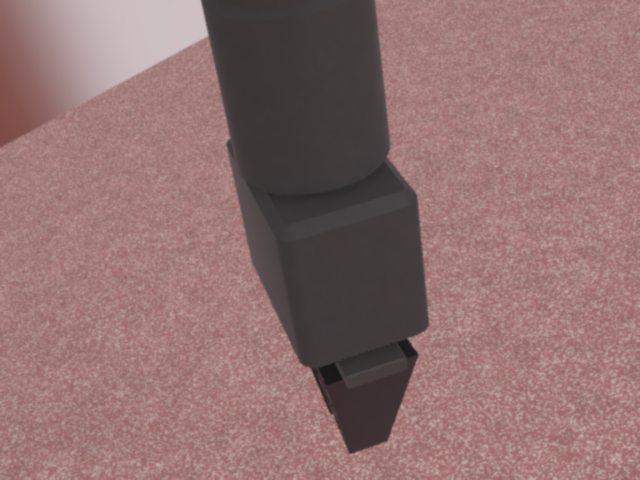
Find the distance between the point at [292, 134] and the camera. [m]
Roughly 0.31 m.
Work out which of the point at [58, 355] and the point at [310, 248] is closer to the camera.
The point at [310, 248].
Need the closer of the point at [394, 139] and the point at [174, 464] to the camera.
The point at [174, 464].
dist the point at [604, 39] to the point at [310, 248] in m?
Roughly 3.17 m.
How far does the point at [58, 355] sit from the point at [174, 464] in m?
Roughly 0.63 m.
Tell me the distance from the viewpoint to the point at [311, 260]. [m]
Roughly 0.32 m.
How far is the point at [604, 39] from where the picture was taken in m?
Roughly 3.27 m.
